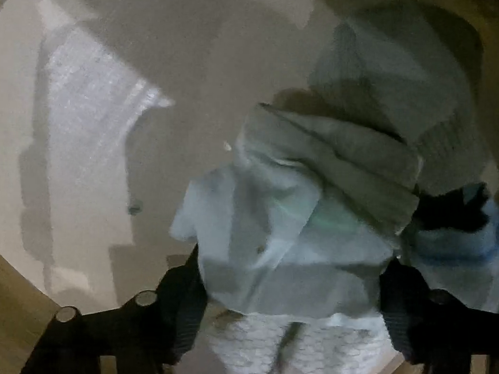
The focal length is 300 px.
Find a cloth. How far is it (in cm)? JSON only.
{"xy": [296, 227], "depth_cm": 9.0}
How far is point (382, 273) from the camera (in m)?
0.094
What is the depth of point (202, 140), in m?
0.133
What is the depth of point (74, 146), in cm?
11.4
